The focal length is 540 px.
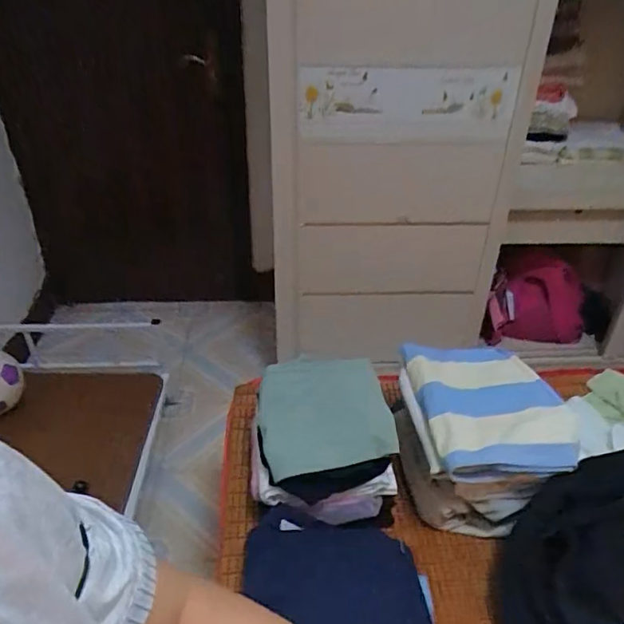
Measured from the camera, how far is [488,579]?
0.873m

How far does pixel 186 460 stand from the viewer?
71.01 inches

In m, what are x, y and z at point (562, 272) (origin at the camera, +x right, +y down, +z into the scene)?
(0.960, -0.152, 2.066)

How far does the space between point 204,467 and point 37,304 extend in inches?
39.15

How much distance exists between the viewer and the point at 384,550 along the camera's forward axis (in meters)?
0.860

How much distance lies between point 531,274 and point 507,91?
2.600 feet

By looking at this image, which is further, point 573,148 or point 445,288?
point 573,148

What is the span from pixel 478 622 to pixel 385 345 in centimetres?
130.2

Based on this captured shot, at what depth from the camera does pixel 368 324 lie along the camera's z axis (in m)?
1.994

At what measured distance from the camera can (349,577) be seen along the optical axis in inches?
33.91

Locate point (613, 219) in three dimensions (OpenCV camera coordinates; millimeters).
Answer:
(1038, -318, 1856)

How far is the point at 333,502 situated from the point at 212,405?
106.7cm

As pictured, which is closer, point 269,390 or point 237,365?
point 269,390

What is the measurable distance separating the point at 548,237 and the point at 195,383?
4.490ft

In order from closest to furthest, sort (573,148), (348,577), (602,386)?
1. (348,577)
2. (602,386)
3. (573,148)

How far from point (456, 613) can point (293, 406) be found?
42.2 centimetres

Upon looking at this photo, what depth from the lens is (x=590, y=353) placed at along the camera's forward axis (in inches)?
86.78

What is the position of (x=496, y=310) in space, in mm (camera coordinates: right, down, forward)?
(755, -5, 2201)

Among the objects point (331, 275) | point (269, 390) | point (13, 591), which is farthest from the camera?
point (331, 275)

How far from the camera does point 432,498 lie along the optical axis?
3.096 ft

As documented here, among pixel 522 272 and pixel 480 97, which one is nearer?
pixel 480 97

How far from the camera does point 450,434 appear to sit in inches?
36.35

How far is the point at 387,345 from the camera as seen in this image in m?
2.090
